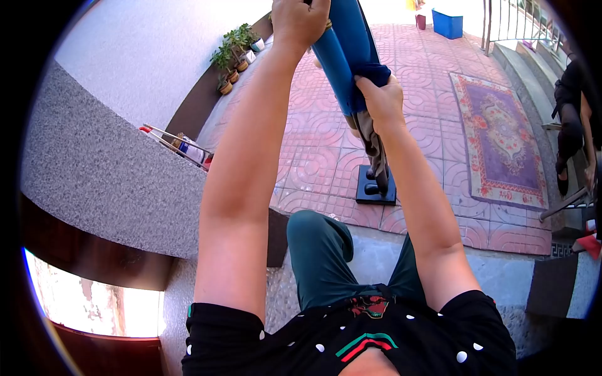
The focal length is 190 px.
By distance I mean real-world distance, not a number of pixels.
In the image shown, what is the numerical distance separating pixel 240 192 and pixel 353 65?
0.959ft

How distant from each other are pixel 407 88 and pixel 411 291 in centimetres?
128.2

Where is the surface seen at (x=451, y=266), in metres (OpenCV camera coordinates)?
(0.196, 0.103, 0.213)

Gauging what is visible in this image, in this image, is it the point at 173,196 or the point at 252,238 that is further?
the point at 173,196

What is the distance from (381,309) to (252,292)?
21.4 cm

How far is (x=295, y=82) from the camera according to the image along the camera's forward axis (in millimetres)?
1513

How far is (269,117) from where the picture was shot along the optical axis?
19.0 centimetres

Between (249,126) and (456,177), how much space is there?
100.6 cm

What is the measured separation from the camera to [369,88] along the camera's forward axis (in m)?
0.26

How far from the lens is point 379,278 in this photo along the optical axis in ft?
2.58

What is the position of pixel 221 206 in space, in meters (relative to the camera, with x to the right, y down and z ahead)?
(-0.097, 0.012, 0.184)

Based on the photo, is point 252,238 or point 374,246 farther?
point 374,246

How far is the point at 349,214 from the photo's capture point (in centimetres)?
94.7

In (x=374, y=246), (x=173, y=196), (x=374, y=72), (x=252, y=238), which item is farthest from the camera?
(x=374, y=246)

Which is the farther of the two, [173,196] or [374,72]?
[173,196]

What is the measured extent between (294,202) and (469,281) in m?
0.97

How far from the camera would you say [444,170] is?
2.745 feet

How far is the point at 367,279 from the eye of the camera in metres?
0.81

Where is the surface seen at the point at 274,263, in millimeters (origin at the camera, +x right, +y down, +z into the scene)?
(-220, 371, 983)

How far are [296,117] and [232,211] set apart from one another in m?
1.30

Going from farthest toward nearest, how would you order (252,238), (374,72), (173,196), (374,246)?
(374,246)
(173,196)
(374,72)
(252,238)

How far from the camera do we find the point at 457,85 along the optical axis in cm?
93.5

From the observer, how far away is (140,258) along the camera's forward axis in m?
0.95
